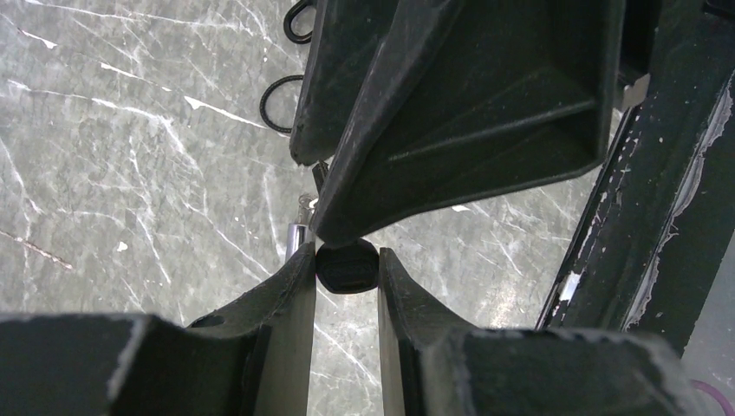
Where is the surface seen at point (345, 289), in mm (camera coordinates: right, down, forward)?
(-9, 33, 156)

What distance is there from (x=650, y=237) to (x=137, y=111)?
1.796 feet

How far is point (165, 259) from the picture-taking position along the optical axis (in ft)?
1.329

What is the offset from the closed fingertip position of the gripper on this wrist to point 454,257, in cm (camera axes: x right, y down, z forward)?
(9.4, 3.0, 22.4)

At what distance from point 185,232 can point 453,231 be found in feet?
0.932

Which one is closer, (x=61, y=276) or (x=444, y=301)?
(x=444, y=301)

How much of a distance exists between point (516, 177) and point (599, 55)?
0.035 meters

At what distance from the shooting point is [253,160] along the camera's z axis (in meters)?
0.399

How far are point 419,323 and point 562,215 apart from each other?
1.119 feet

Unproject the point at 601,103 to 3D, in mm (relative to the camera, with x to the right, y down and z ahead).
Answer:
(51, -23, 80)

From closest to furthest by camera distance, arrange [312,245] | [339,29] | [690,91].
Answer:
[339,29], [312,245], [690,91]

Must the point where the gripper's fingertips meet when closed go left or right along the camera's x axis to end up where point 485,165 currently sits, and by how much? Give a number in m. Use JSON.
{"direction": "right", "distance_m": 0.039}

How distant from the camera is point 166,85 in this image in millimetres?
413

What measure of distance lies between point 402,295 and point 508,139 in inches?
1.97

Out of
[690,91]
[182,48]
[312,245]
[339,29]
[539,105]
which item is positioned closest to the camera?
[539,105]

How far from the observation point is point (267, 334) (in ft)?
0.218

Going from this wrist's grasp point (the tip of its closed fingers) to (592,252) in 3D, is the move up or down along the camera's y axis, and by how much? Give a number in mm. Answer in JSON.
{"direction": "down", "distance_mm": 23}

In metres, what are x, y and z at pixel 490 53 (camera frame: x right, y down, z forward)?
(0.027, -0.034, 0.080)

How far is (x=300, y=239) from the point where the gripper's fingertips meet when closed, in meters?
0.227

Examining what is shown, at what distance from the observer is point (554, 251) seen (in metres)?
0.363

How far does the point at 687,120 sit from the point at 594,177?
0.100m

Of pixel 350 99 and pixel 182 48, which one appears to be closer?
pixel 350 99

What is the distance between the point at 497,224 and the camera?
0.370 metres

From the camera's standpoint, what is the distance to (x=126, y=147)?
1.362 feet

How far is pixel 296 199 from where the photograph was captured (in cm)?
39.2

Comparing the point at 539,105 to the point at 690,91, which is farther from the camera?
the point at 690,91

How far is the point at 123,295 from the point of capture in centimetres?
40.8
